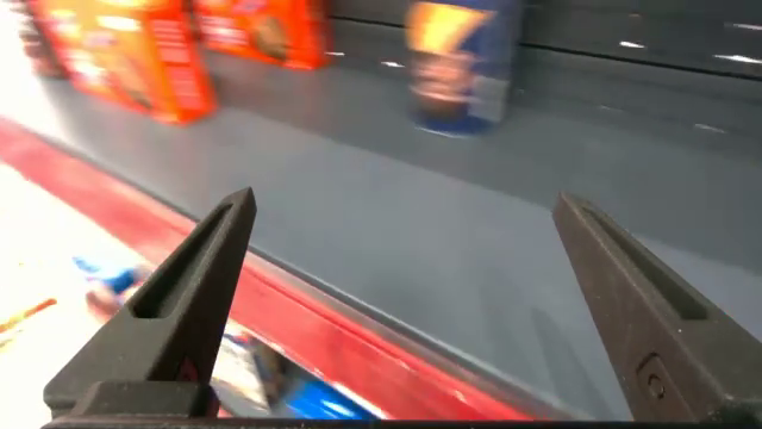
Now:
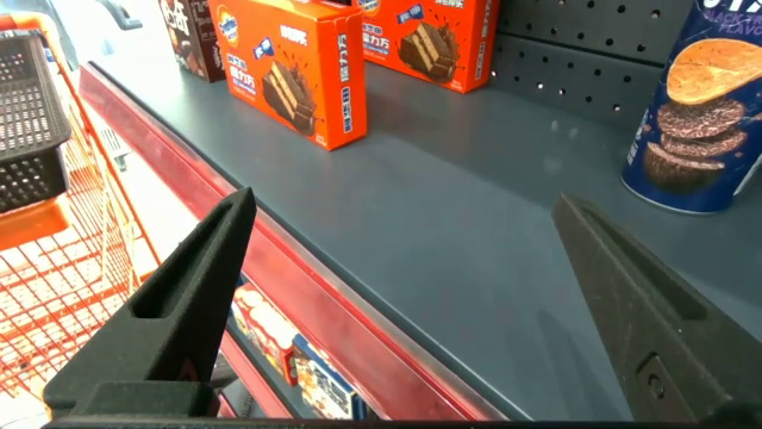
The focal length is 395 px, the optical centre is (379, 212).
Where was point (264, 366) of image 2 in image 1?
hidden
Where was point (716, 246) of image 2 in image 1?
[470, 155]
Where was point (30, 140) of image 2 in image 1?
out of view
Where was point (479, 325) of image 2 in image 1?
[289, 226]
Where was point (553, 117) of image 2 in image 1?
[375, 82]
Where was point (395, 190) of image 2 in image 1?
[235, 147]
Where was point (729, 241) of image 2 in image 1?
[480, 151]
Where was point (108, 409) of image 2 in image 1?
on the gripper
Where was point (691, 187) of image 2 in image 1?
[453, 117]
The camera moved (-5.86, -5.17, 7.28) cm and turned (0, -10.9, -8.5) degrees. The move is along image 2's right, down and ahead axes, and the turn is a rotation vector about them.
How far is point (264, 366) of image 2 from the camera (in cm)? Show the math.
Match in image 1: hidden, so can't triangulate
Depth by eye ≈ 59.5 cm
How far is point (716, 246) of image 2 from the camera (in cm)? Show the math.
Match in image 1: (470, 155)
Lens distortion: small
Corrected for the turn = (470, 155) rotated by (0, 10.9, 8.5) degrees = (562, 172)
Disparity in x = 562 - 716 = -154 px
Pixels from centre = 562 - 379 = 183 px
Depth = (focal length × move right - pixels from centre × move ahead) / disparity = (395 × (-5.86) - 183 × 7.28) / (-154) = (-2314.7 - 1332.24) / (-154) = -3646.94 / (-154) = 23.7 cm
